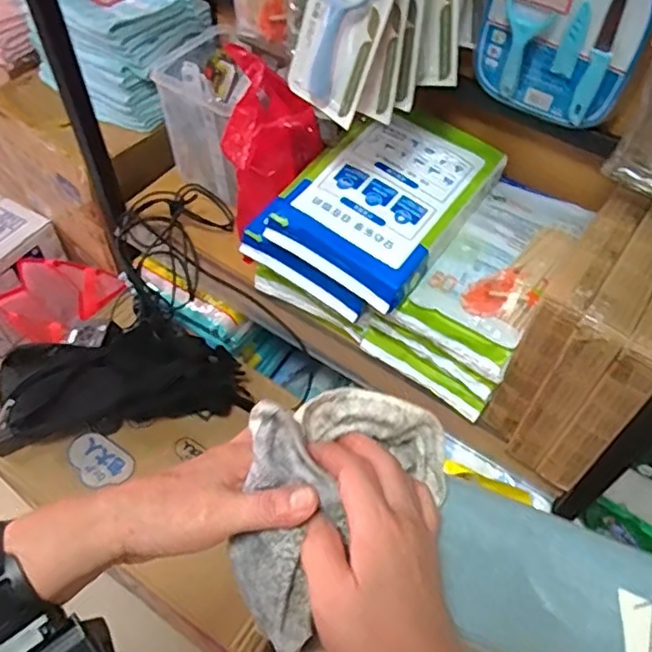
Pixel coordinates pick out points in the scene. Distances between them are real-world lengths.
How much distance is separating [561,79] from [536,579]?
1.951 feet

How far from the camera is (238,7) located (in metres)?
0.93

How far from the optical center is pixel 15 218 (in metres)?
1.49

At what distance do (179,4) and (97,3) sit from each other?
0.524 feet

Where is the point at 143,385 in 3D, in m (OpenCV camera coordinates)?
(-0.288, 0.093, 0.993)

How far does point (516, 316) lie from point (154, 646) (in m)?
0.92

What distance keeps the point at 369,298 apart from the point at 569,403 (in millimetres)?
269

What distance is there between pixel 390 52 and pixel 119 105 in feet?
2.41

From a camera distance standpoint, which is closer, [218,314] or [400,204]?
[400,204]

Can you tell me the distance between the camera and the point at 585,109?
2.413ft

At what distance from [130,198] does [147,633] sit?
0.81 m

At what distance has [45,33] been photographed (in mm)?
838

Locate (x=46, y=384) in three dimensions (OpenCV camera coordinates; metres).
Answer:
(-0.426, 0.088, 0.962)

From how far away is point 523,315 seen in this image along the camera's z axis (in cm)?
77.8

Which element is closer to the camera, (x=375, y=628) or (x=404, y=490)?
(x=375, y=628)

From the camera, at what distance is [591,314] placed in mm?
622

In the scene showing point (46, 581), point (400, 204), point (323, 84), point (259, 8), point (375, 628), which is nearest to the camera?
point (375, 628)

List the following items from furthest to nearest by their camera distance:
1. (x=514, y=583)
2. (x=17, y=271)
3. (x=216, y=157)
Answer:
(x=17, y=271), (x=216, y=157), (x=514, y=583)

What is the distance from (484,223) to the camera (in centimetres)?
87.0

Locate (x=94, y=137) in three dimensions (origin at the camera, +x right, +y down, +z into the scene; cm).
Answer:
(-38.2, -31.1, 101.2)

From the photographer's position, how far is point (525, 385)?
0.77 meters

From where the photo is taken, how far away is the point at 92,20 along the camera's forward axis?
3.603 feet

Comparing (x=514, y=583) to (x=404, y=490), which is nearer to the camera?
(x=404, y=490)
